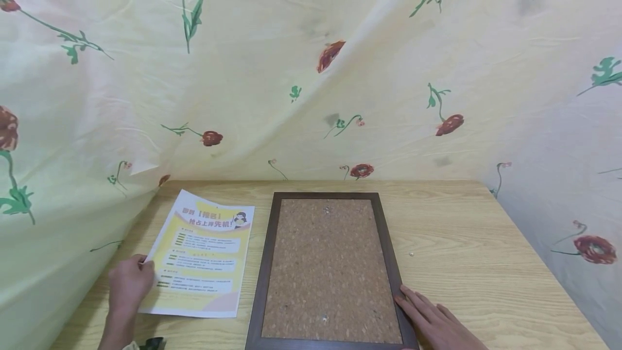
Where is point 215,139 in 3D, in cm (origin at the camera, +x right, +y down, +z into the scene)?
(-23.1, -10.5, 60.5)

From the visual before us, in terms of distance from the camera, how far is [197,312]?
0.45m

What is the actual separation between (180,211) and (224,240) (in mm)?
138

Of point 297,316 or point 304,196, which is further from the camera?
point 304,196

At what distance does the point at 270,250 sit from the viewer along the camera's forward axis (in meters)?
0.55

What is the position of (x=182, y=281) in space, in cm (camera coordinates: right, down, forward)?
(-25.5, 24.9, 48.4)

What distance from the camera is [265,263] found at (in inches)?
20.48

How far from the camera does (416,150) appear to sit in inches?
24.22

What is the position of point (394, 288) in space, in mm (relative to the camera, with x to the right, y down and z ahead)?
(185, 253, 465)

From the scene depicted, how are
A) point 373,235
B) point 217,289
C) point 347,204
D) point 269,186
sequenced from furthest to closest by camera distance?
point 269,186 > point 347,204 > point 373,235 > point 217,289

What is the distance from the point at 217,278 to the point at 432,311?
1.417 ft

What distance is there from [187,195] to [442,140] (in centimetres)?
67.7

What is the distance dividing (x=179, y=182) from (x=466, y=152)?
0.86 metres

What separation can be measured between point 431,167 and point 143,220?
842mm

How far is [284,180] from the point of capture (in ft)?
2.46

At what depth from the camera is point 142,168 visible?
549mm

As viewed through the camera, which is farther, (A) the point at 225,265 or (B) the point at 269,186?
(B) the point at 269,186

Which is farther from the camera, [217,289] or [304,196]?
[304,196]

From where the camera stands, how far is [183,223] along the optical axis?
570 millimetres

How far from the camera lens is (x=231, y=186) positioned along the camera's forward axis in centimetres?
74.3

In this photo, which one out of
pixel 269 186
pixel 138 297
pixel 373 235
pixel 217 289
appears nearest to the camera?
pixel 138 297

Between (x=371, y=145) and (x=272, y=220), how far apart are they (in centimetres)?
34.0

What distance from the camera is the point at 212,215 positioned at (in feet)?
2.07
